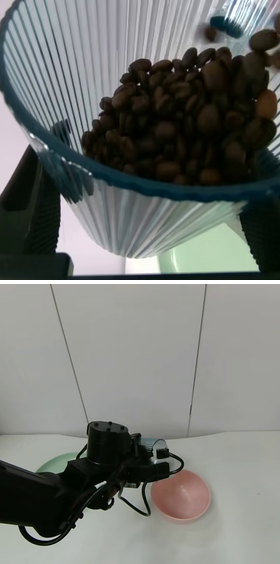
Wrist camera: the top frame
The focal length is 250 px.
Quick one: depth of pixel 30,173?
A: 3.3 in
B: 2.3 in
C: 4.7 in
A: 3.3 in
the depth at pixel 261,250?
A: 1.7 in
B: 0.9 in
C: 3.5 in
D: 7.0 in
C: 3.5 in
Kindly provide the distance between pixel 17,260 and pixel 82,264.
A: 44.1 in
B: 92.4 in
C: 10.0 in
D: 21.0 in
D: 21.0 in
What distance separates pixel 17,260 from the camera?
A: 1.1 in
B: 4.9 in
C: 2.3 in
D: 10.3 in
C: 2.3 in
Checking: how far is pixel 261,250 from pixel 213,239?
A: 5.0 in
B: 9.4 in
B: 9.4 in
